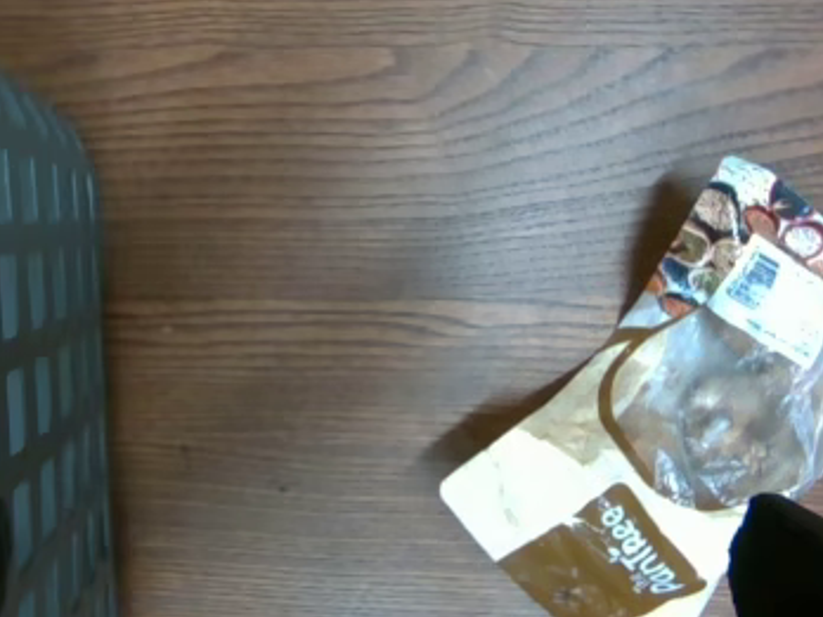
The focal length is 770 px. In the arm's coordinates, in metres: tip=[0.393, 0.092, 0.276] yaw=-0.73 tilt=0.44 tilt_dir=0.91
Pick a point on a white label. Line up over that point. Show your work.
White label: pixel (772, 299)
Where the gripper would land: (379, 316)
Offset right in the image ≈ 0.166 m
Offset up in the image ≈ 0.014 m
Image right, in the arm's axes = (cos(yaw), sin(yaw)) = (cos(-0.73), sin(-0.73)) = (0.745, -0.667)
Image up, in the arm's axes = (-sin(yaw), cos(yaw)) = (0.667, 0.745)
Move = offset right × image right + offset up × image up = 0.166 × (0.745, -0.667) + 0.014 × (0.667, 0.745) = (0.133, -0.100) m
New position = tip + move = (0.393, 0.092) + (0.133, -0.100) = (0.526, -0.008) m
Length of the move = √(0.133² + (-0.100)²) = 0.166 m
Already lined up (within 0.02 m)? 0.166 ≥ 0.02, so no
